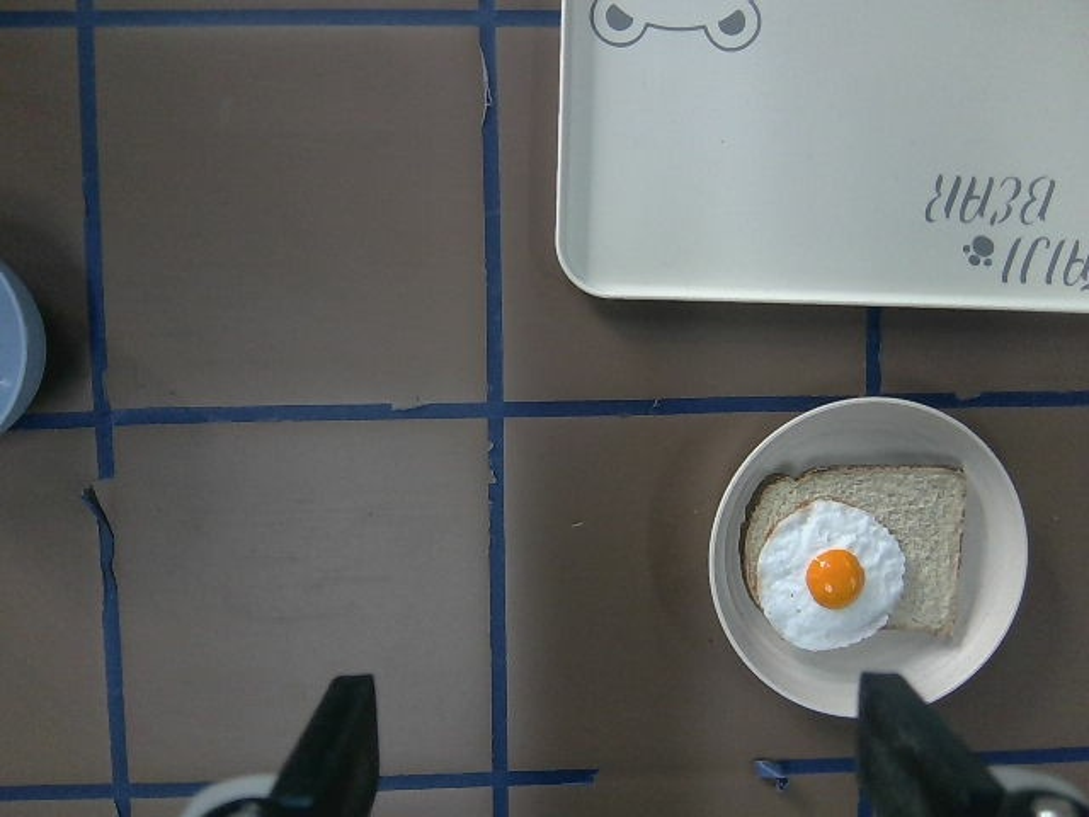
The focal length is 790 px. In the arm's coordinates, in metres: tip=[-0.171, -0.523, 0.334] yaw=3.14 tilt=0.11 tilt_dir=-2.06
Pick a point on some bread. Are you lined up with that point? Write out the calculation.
Bread: at (916, 501)
Going straight down, the gripper lands at: (546, 493)
Gap right in the image ≈ 0.230 m
Gap up in the image ≈ -0.009 m
Image right, in the arm's axes = (cos(yaw), sin(yaw)) = (cos(3.14), sin(3.14)) = (-1.000, 0.002)
Image up, in the arm's axes = (-sin(yaw), cos(yaw)) = (-0.002, -1.000)
Move = gap right × image right + gap up × image up = 0.230 × (-1.000, 0.002) + (-0.009) × (-0.002, -1.000) = (-0.230, 0.009) m
Goal = tip + move = (-0.171, -0.523) + (-0.230, 0.009) = (-0.401, -0.514) m
Length of the move = √((-0.230)² + 0.009²) = 0.230 m
Lined up (within 0.02 m)? 0.230 ≥ 0.02, so no
